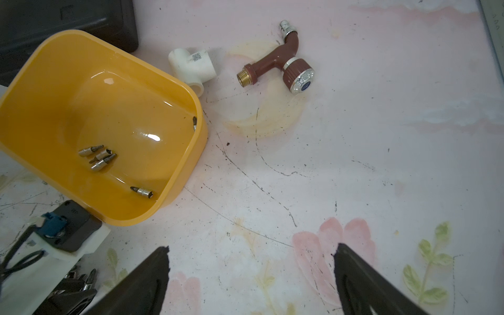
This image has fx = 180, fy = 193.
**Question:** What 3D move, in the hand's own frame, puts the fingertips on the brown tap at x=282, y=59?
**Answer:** Along the gripper's own axes, the brown tap at x=282, y=59 is offset from the fingertips by 1.7 inches right, 3.4 inches up and 8.4 inches forward.

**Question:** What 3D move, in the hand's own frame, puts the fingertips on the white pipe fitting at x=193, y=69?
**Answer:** Along the gripper's own axes, the white pipe fitting at x=193, y=69 is offset from the fingertips by 3.1 inches left, 3.0 inches up and 8.0 inches forward.

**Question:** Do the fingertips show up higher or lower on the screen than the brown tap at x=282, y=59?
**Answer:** The fingertips are lower in the image.

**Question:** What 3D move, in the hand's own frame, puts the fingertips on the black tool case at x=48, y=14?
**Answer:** Along the gripper's own axes, the black tool case at x=48, y=14 is offset from the fingertips by 10.7 inches left, 5.4 inches up and 8.8 inches forward.

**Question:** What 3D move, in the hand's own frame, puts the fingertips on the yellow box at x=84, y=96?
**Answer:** Along the gripper's own axes, the yellow box at x=84, y=96 is offset from the fingertips by 10.4 inches left, 1.5 inches up and 8.8 inches forward.

